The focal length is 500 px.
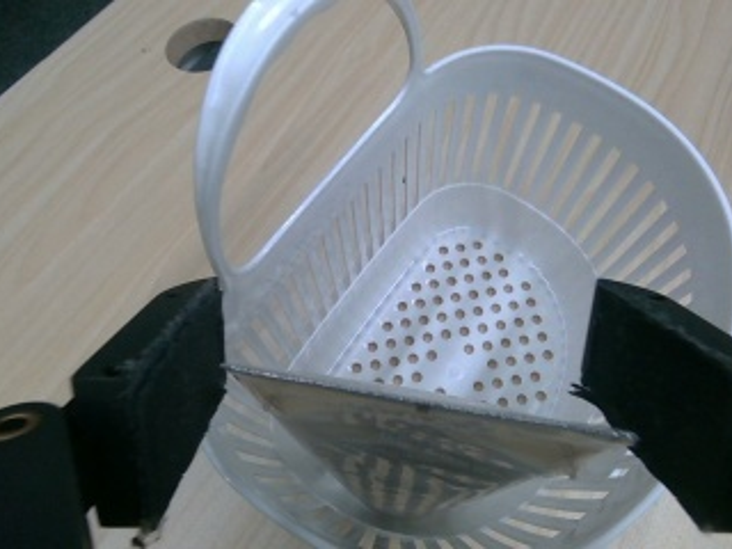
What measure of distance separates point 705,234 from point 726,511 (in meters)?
0.098

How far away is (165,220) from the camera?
26.0 cm

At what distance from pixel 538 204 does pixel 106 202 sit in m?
0.221

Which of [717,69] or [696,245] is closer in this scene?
[696,245]

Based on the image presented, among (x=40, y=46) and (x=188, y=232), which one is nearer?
(x=188, y=232)

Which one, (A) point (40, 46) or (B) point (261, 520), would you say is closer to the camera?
(B) point (261, 520)

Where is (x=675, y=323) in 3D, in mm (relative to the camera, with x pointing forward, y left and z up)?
(78, -49, -8)

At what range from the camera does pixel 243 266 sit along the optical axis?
0.426 ft

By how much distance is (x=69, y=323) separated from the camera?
0.237 m

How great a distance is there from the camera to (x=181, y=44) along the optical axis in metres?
0.327

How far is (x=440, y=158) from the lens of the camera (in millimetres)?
204

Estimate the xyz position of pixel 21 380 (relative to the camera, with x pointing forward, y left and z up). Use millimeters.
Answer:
(226, 159, -49)

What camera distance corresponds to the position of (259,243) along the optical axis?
9.95 inches

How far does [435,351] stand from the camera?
221mm

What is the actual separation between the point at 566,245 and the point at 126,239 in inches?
8.42

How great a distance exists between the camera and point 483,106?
0.182 meters

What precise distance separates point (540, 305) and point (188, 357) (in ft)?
0.599
